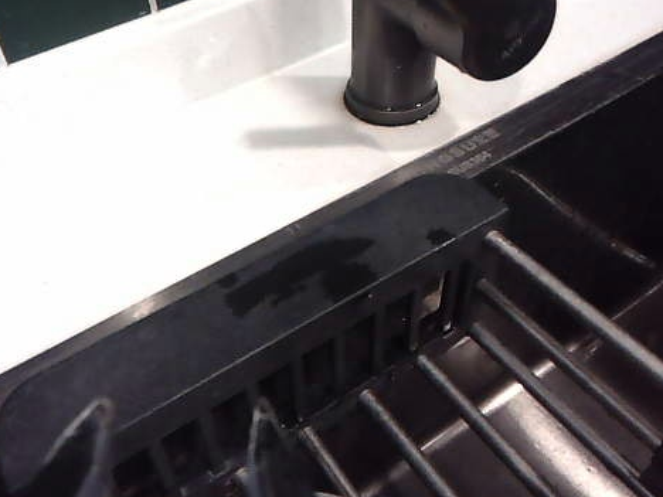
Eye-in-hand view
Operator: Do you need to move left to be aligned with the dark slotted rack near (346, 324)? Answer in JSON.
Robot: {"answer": false}
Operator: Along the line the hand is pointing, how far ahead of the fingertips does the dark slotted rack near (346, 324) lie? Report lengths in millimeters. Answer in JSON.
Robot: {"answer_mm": 124}
